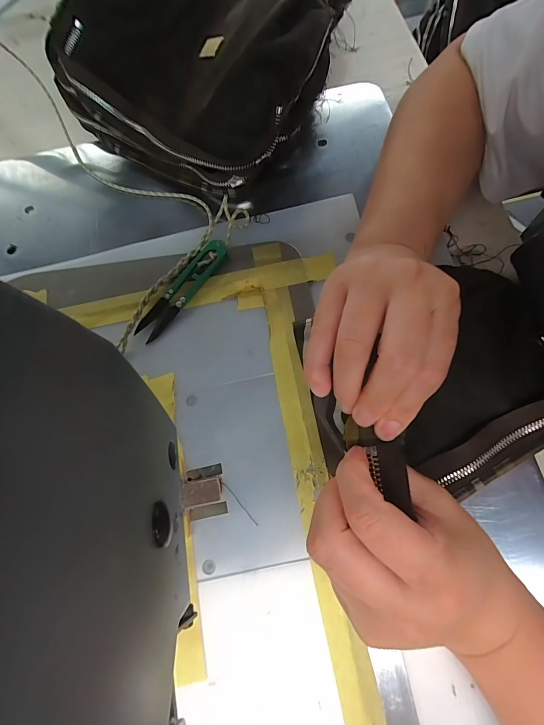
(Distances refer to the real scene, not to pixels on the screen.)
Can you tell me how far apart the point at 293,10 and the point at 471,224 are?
21.9 centimetres

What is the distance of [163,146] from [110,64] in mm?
107

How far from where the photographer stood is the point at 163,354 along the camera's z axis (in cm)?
28.0

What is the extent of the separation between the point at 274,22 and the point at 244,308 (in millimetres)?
208

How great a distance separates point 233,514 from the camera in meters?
0.23

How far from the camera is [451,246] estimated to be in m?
0.28

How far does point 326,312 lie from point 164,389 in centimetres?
16.3

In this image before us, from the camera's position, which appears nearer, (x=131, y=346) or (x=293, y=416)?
(x=293, y=416)

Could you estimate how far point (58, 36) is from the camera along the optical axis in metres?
0.31

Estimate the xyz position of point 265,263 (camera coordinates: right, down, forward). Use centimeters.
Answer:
(-0.4, -8.7, 29.1)

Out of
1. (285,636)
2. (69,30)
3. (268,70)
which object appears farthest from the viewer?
(69,30)

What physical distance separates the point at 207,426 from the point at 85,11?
39.3cm

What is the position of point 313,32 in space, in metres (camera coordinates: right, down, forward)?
(0.031, -0.239, 0.236)

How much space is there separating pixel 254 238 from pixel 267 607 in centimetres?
28.6

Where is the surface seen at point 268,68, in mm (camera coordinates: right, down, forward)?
(-1, -220, 246)

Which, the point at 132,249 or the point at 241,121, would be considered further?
the point at 132,249

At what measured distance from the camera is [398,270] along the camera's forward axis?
0.15 metres

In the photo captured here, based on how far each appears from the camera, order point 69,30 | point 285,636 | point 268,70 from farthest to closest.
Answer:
point 69,30, point 268,70, point 285,636

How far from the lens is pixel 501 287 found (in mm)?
239

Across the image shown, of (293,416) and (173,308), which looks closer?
(293,416)

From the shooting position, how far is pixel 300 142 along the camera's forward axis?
1.094 ft

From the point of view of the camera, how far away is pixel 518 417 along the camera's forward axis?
220mm

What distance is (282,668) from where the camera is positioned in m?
0.21
